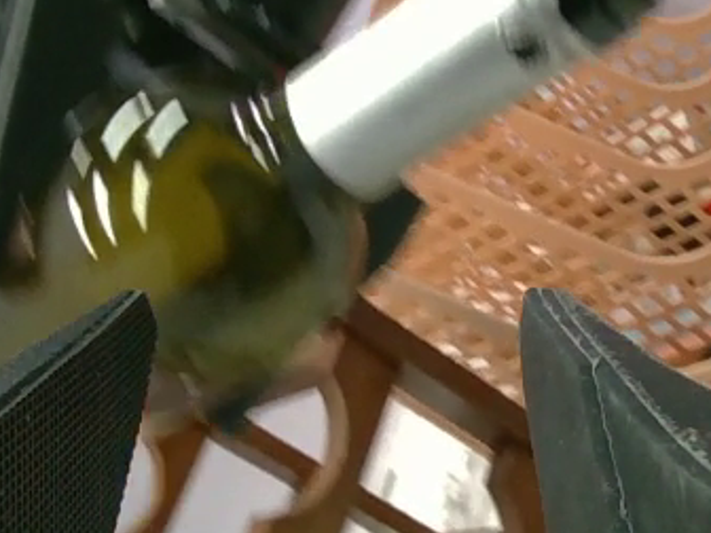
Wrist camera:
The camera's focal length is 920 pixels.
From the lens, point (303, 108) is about 17.8 cm away.
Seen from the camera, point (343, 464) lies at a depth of 40.6 cm.
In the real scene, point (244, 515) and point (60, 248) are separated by 62.1 cm, point to point.
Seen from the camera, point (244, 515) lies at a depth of 78.9 cm.
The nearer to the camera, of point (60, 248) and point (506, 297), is point (60, 248).
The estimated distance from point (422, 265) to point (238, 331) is 39.9 cm.
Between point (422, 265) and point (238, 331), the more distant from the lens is point (422, 265).
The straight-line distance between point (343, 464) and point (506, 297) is 23.3 cm.
